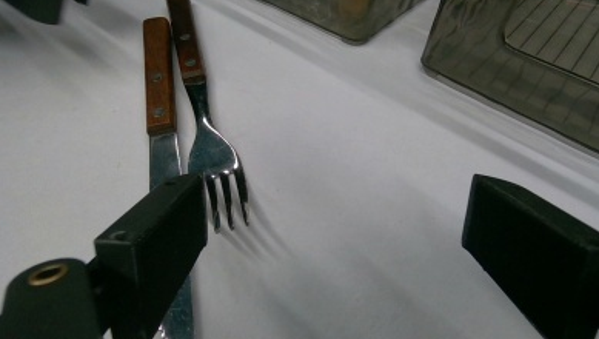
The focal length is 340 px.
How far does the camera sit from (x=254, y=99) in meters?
0.182

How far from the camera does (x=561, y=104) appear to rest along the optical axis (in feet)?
0.506

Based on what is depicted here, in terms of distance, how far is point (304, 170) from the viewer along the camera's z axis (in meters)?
0.154

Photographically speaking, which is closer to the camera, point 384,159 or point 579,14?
point 384,159

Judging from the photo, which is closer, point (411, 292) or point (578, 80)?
point (411, 292)

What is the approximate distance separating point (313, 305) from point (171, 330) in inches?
1.94

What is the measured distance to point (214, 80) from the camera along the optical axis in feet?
0.630

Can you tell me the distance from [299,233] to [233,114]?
3.00 inches

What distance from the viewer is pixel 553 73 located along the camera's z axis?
14.8 cm

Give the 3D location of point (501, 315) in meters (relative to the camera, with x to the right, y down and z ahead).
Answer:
(0.071, 0.051, 0.116)

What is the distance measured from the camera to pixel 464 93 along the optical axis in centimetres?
18.4

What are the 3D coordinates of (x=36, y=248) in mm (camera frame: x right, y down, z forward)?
(-105, 32, 133)

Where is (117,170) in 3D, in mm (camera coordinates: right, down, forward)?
(-85, 0, 155)

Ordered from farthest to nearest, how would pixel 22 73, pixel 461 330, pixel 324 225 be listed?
pixel 22 73
pixel 324 225
pixel 461 330

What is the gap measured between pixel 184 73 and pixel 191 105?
0.022m

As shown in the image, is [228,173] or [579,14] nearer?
[228,173]

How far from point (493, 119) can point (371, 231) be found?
9.6 centimetres

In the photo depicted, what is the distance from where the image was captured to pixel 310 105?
0.179 metres

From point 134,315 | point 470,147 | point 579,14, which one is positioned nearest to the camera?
point 134,315

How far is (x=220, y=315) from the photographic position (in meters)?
0.117

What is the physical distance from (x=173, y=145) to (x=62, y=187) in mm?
51

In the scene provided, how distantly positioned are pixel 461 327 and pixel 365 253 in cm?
4.0

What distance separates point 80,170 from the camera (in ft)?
0.510
